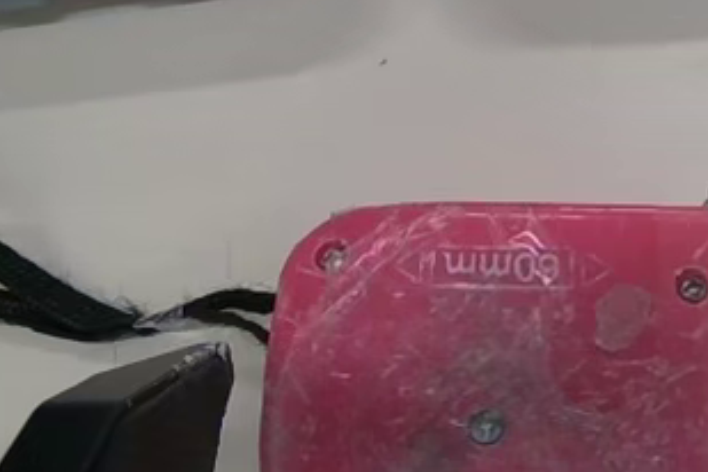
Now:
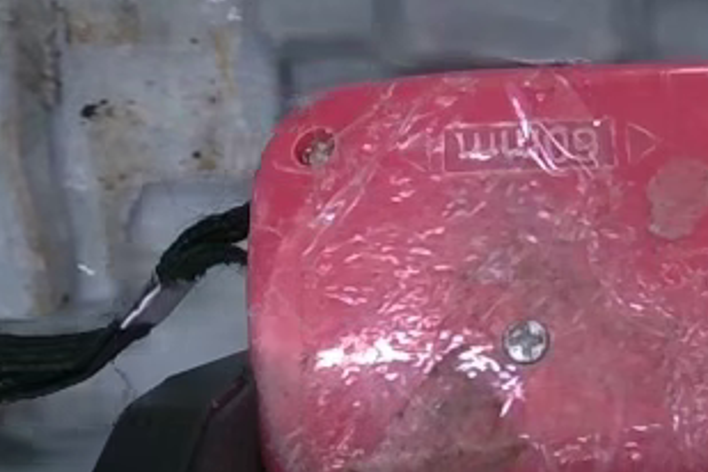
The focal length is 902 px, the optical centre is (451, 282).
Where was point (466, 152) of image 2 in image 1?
moved
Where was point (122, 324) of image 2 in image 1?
moved
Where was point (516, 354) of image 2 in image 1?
moved
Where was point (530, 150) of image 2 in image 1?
moved
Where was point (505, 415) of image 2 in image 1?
moved
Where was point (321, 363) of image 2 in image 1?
moved
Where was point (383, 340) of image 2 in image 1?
moved
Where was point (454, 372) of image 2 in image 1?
moved
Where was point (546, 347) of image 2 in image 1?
moved
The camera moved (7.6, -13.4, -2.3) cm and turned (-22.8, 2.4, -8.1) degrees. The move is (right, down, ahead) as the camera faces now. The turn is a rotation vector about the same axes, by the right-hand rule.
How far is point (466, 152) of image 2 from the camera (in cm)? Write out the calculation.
Same point in image 1: it moved, so can't triangulate
Estimated depth ≈ 9.1 cm
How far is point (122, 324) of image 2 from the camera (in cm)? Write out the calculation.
Same point in image 1: it moved, so can't triangulate
Estimated depth ≈ 12.4 cm
